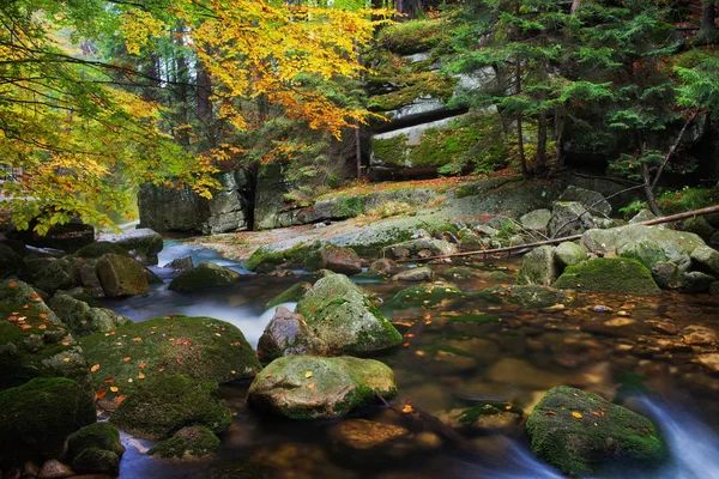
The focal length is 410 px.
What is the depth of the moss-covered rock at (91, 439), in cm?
286.3
